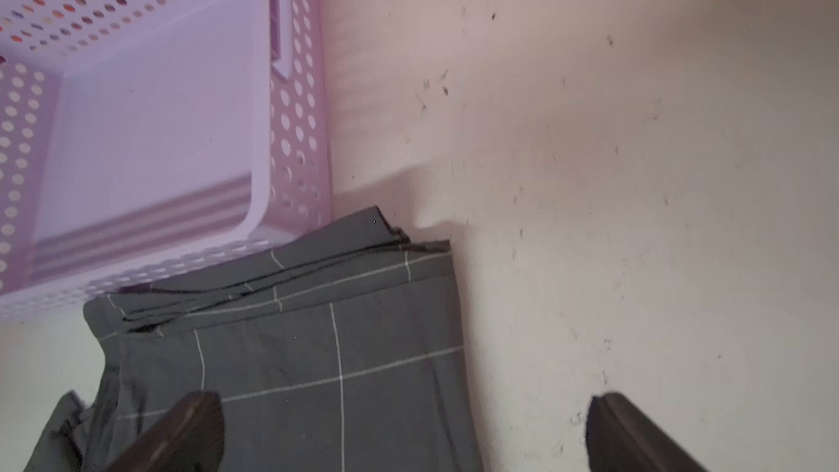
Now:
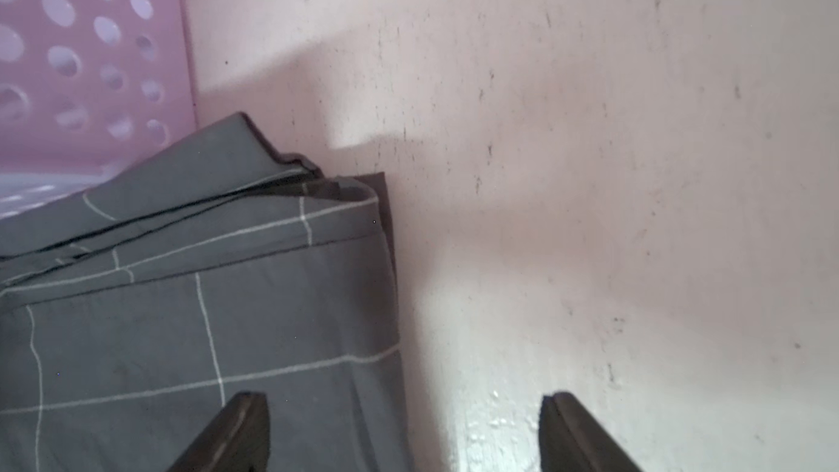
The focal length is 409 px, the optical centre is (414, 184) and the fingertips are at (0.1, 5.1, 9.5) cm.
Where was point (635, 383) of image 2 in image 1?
[621, 384]
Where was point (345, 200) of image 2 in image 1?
[434, 252]
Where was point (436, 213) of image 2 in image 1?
[486, 271]
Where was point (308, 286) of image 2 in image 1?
[408, 308]
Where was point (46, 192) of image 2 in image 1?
[261, 245]
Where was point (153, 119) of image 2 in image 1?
[314, 208]
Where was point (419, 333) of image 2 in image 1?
[475, 351]
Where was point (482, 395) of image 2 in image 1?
[520, 395]
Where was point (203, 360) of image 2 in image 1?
[330, 363]
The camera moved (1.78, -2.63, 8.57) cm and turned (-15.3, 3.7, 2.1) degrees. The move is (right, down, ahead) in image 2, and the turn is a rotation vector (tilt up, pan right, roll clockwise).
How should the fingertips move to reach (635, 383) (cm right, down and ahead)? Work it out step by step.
Match in image 1: (621, 384)
Lens distortion: small
Without the rotation = (621, 384) rotated by (15.3, -3.7, -2.1) degrees = (578, 252)
Disparity in y = 252 - 383 = -131 px
Pixels from centre = 252 - 184 = 68 px
Depth = (focal length * move down - pixels from centre * move ahead) / disparity = (409 * (-2.63) - 68 * 8.57) / (-131) = (-1075.67 - 582.76) / (-131) = -1658.43 / (-131) = 12.7 cm
Right of the camera ≈ 6.9 cm
Down from the camera ≈ 5.8 cm
From the fingertips = (right, down, depth) - fingertips = (6.9, 5.8, 12.7) - (0.1, 5.1, 9.5) = (6.8, 0.7, 3.2) cm
Would closing now pinch that exact spot? no
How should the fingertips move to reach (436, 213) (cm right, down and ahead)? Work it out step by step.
Match in image 1: (486, 271)
Lens distortion: small, but non-square pixels can throw off triangulation
Depth ≈ 14.0 cm
Right of the camera = (x - centre x) * depth / focal length = (436 - 414) * 14.0 / 409 = 0.8 cm
Down from the camera = (y - centre y) * depth / focal length = (213 - 184) * 14.0 / 409 = 1.0 cm
From the fingertips = (right, down, depth) - fingertips = (0.8, 1.0, 14.0) - (0.1, 5.1, 9.5) = (0.7, -4.1, 4.5) cm
Would closing now pinch that exact spot? no
